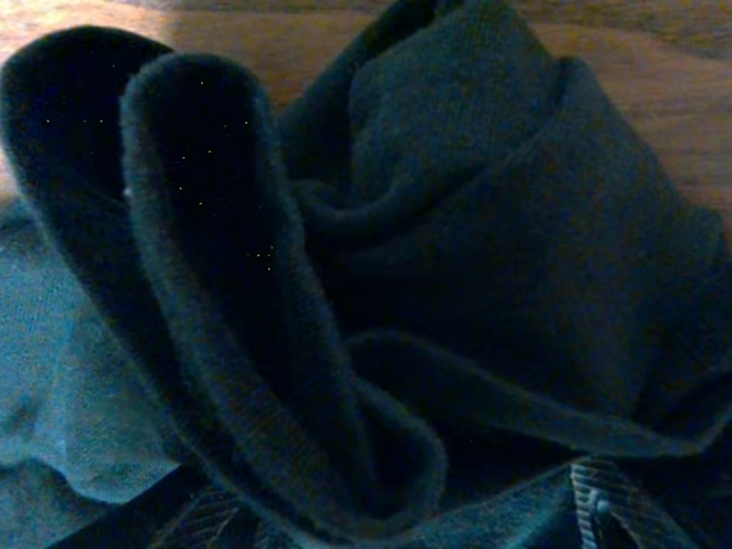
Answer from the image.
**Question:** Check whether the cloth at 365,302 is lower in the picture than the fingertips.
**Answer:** no

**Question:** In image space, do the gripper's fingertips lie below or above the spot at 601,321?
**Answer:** below

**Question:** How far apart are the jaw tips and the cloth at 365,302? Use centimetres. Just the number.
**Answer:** 3.9

